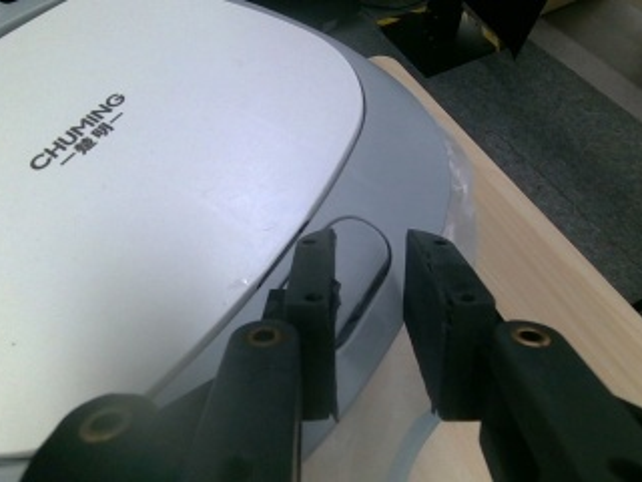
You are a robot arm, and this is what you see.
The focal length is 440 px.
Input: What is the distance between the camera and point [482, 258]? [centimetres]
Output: 39.4cm
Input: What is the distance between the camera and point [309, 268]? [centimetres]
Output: 8.3cm
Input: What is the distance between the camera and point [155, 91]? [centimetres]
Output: 14.7cm
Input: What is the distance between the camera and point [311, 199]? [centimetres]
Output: 12.6cm
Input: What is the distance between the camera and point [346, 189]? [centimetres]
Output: 13.0cm
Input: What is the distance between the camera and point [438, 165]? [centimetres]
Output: 14.0cm
